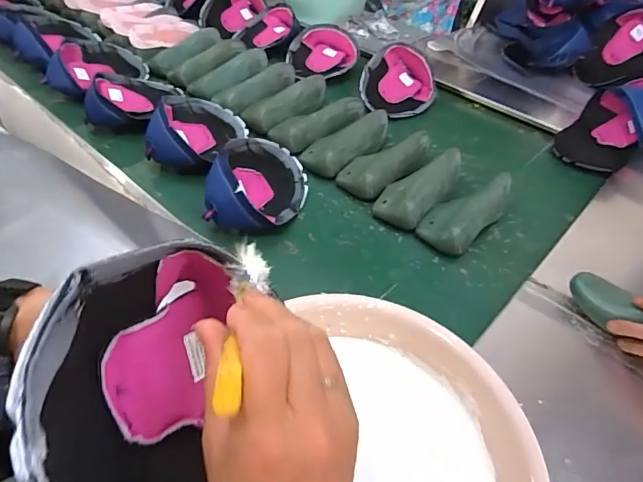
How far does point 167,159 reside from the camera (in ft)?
2.69

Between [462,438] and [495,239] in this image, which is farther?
[495,239]

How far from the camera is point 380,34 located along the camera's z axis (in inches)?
55.05

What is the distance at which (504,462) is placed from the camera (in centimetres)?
41.7

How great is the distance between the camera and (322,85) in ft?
3.48

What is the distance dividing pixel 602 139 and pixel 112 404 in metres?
1.05

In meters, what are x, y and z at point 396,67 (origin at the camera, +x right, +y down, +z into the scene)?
(0.188, -0.437, 1.149)

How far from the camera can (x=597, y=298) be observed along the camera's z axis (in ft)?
2.13

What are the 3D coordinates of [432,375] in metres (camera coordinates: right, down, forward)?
(0.115, 0.140, 0.480)

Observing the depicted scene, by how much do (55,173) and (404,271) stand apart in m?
0.62

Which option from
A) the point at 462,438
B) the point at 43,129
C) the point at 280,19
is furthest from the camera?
the point at 280,19

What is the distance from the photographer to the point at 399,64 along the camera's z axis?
3.778 ft

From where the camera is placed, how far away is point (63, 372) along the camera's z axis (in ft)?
0.70

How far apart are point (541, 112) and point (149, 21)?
1.07m

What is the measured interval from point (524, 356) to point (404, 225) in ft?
0.93

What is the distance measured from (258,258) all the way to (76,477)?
16.6 cm

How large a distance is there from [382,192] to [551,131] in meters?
0.50

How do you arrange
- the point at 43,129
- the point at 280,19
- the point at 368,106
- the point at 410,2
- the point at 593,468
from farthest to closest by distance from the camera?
the point at 410,2, the point at 280,19, the point at 368,106, the point at 43,129, the point at 593,468

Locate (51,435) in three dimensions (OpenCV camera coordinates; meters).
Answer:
(-0.124, 0.089, 0.199)

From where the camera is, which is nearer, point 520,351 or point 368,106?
point 520,351

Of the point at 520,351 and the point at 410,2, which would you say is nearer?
the point at 520,351

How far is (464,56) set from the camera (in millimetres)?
1317

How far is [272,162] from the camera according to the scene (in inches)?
33.45
